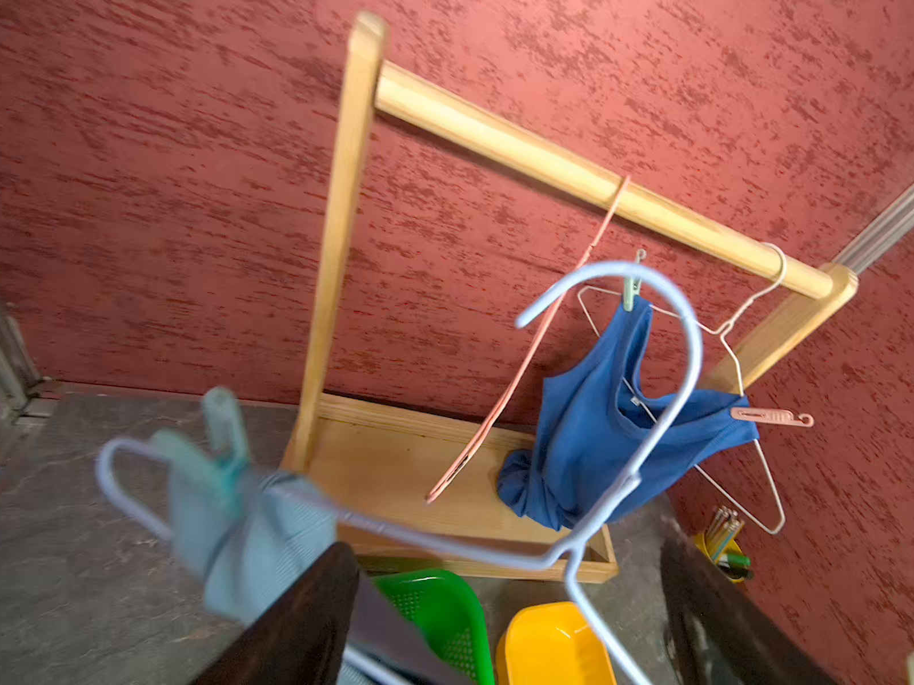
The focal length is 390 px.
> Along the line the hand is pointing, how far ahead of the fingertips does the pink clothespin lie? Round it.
28 centimeters.
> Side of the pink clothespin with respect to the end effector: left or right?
Right.
